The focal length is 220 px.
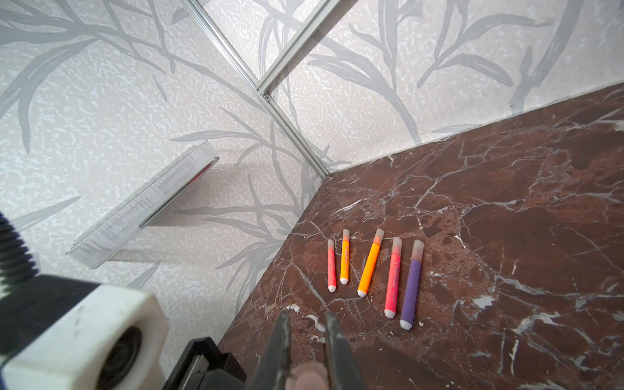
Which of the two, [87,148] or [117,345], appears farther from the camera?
[87,148]

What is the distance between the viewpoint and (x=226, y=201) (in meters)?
0.704

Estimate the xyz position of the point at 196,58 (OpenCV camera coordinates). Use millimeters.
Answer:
(-339, -413, 696)

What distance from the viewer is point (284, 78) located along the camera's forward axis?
715 millimetres

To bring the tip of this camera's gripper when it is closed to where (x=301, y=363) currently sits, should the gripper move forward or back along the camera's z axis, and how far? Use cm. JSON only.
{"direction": "back", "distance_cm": 2.9}

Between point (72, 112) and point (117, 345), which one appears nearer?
point (117, 345)

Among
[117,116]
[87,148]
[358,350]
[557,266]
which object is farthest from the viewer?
[117,116]

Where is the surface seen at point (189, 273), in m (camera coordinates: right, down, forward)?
(-0.324, 0.204, 0.626)

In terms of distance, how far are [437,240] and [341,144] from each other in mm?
491

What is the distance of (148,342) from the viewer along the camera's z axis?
3.24 inches

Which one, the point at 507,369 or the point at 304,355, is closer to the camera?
the point at 304,355

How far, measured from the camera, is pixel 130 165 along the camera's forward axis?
0.575 meters

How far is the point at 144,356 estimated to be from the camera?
81mm

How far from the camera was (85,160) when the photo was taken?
526mm

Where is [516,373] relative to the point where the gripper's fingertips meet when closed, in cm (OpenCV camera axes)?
(20.4, 10.7, 11.5)

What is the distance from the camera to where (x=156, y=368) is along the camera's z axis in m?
0.093

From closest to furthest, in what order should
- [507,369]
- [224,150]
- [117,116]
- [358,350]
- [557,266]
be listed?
[507,369] → [557,266] → [358,350] → [117,116] → [224,150]

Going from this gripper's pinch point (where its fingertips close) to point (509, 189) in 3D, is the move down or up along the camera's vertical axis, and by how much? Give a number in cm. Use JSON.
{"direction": "up", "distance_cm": 6.1}

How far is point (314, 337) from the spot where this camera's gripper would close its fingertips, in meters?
0.020

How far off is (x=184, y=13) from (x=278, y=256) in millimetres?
773

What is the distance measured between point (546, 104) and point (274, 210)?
0.714m

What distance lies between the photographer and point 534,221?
28.5 cm

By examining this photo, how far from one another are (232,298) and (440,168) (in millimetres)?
658

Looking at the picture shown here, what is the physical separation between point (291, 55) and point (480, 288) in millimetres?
637

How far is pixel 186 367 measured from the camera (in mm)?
130

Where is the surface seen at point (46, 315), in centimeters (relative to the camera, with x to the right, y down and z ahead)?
(-7.9, 3.4, 6.7)

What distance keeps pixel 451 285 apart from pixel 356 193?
0.357m
